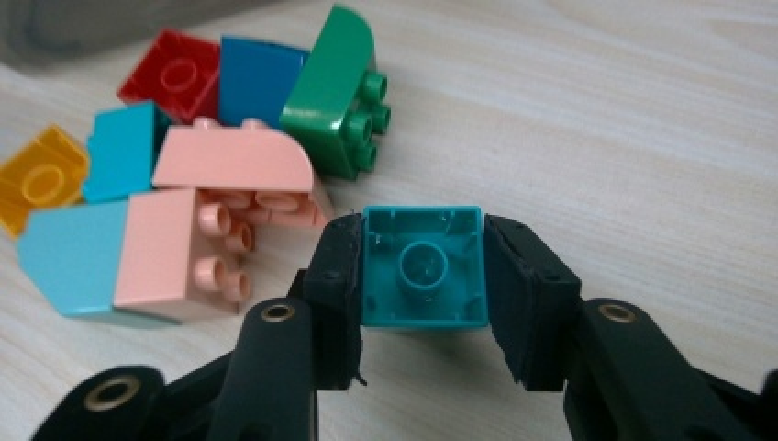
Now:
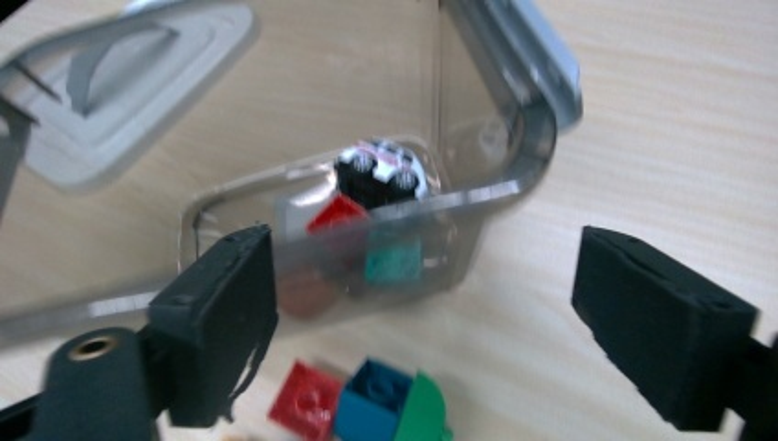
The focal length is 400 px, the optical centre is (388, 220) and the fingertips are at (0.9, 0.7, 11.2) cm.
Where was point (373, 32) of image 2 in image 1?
out of view
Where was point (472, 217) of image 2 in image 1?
out of view
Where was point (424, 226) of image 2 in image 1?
out of view
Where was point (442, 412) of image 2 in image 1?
[369, 47]
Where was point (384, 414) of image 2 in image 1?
[290, 53]
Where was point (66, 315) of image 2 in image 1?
out of view
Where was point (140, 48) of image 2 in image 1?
out of view
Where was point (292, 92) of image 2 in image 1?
out of view
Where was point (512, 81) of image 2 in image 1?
out of view
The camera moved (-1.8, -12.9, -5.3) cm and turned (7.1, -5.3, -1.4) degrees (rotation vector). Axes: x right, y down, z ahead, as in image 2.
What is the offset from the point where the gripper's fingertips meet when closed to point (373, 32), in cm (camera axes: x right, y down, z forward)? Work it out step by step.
Match in image 1: out of view, so can't triangulate
Depth ~ 24.5 cm
Right of the camera = (x - centre x) * depth / focal length = (373 - 388) * 24.5 / 400 = -0.9 cm
Down from the camera = (y - centre y) * depth / focal length = (32 - 220) * 24.5 / 400 = -11.5 cm
From the fingertips = (right, down, depth) - fingertips = (-0.9, -11.5, 24.5) - (0.9, 0.7, 11.2) = (-1.8, -12.2, 13.3) cm
Between the fingers? no
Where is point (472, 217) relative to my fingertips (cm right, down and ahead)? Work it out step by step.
Match in image 1: out of view, so can't triangulate
Depth ~ 12.3 cm
Right of the camera = (x - centre x) * depth / focal length = (472 - 388) * 12.3 / 400 = 2.6 cm
Down from the camera = (y - centre y) * depth / focal length = (217 - 220) * 12.3 / 400 = -0.1 cm
From the fingertips = (right, down, depth) - fingertips = (2.6, -0.1, 12.3) - (0.9, 0.7, 11.2) = (1.7, -0.8, 1.1) cm
Between the fingers? maybe
